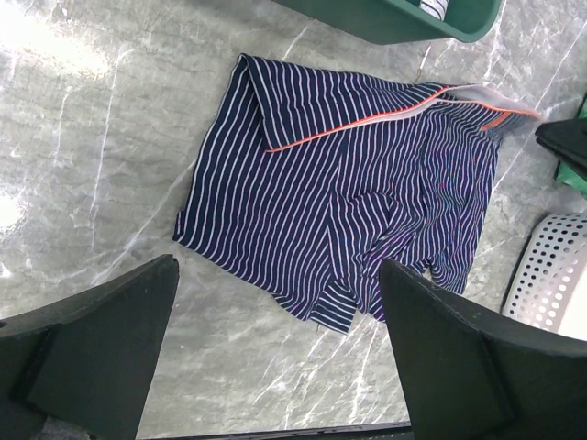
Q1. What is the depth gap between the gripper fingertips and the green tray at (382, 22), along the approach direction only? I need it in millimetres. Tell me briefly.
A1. Approximately 167 millimeters.

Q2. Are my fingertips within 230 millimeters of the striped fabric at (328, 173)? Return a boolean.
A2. True

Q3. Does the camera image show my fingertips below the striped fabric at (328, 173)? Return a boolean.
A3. True.

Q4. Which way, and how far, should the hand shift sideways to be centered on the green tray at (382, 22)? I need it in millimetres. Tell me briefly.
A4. Should be 62 millimeters right.

